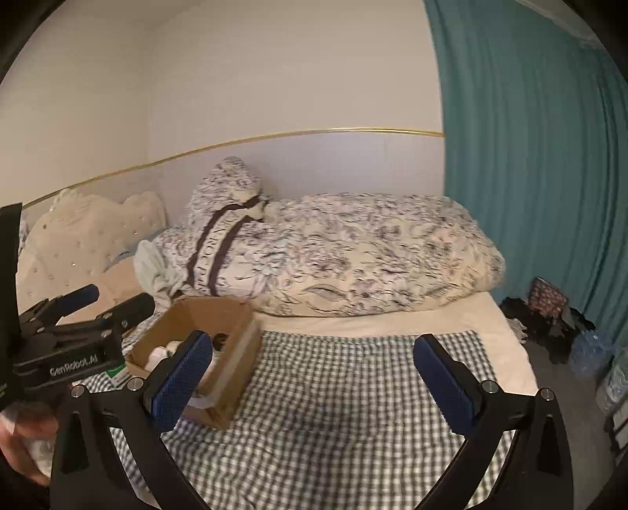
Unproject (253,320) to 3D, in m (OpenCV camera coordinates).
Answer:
(-0.142, 0.134, 0.554)

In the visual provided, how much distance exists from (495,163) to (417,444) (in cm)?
144.6

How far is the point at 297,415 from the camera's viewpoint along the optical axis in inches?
16.42

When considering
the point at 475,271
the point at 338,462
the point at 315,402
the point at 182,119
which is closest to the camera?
the point at 338,462

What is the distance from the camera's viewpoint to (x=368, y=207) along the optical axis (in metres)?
0.880

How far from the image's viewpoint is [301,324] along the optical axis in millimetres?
693

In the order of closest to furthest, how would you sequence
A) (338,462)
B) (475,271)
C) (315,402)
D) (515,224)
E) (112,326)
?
(112,326) < (338,462) < (315,402) < (475,271) < (515,224)

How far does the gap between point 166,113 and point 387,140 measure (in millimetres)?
1572

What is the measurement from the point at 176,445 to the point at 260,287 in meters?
0.487

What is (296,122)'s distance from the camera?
1186 mm

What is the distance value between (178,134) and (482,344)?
6.551 ft

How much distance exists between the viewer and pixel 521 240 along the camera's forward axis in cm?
116.3

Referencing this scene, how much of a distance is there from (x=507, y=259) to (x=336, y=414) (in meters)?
1.543

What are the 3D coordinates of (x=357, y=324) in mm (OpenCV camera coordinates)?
(125, 172, 669)

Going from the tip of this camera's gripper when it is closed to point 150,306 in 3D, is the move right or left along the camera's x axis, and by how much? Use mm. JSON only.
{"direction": "left", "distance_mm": 120}

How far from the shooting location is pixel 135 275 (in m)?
0.773

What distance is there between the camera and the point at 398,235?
81.3 cm

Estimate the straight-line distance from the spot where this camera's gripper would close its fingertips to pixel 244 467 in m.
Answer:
0.387

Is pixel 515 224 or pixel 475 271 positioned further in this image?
pixel 515 224

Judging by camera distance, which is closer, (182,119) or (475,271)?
(475,271)

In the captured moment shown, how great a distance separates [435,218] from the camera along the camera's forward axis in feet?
2.591

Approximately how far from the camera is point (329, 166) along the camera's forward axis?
4.109 ft

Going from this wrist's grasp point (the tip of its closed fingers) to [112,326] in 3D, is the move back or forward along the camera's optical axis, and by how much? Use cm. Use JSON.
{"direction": "back", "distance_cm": 2.9}

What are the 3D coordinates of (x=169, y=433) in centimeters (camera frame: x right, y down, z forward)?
(-30.8, 36.3, 35.4)

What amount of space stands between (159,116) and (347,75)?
1.407 meters

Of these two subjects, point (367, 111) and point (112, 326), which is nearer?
point (112, 326)

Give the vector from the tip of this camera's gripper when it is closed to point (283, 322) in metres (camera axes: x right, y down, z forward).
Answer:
(-0.090, 0.137, 0.573)
